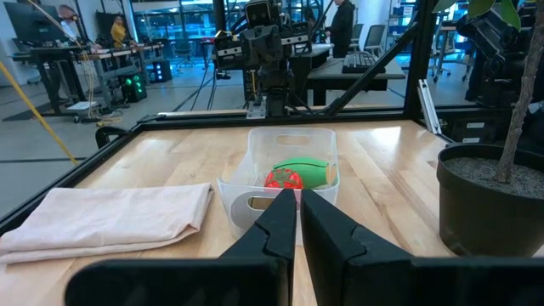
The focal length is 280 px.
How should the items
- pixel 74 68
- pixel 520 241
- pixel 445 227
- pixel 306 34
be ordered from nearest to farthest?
1. pixel 520 241
2. pixel 445 227
3. pixel 306 34
4. pixel 74 68

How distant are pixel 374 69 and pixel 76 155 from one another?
2.769 metres

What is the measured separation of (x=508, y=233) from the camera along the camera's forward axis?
0.247 metres

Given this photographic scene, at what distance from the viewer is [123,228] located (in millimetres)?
337

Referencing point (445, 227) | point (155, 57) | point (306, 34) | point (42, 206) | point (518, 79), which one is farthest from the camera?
point (155, 57)

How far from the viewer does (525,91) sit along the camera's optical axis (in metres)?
0.242

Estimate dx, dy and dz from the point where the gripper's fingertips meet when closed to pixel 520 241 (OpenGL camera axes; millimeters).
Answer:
(216, -60, -141)

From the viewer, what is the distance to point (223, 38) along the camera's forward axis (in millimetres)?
510

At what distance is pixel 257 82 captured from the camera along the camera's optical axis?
751 millimetres

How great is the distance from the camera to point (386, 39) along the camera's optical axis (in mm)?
4091

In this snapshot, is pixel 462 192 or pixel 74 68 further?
pixel 74 68

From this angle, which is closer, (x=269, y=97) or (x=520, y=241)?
(x=520, y=241)

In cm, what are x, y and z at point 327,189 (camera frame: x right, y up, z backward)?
(5.4, -3.5, -28.0)

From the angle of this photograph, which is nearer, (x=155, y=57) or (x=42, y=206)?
(x=42, y=206)

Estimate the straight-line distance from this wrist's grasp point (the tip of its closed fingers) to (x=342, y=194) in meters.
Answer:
0.324

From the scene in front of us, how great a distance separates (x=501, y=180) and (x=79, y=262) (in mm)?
457

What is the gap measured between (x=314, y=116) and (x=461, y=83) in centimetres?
413.3

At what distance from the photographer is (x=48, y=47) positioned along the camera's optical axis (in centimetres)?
335.0

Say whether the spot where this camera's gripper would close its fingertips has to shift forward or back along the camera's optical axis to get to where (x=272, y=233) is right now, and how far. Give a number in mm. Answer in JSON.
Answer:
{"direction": "back", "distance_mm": 40}

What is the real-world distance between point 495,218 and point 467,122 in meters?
0.587

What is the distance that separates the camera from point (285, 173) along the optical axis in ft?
1.244

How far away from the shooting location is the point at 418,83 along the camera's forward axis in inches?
26.85

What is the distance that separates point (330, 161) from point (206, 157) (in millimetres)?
260

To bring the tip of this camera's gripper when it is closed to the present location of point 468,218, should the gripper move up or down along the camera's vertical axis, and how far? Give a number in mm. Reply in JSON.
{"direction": "down", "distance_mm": 43}

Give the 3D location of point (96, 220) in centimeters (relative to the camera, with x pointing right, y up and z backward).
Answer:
(-23.0, -8.4, -35.3)

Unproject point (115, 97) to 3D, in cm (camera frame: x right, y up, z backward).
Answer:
(-219.5, 80.6, -377.4)

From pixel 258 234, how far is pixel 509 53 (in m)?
0.875
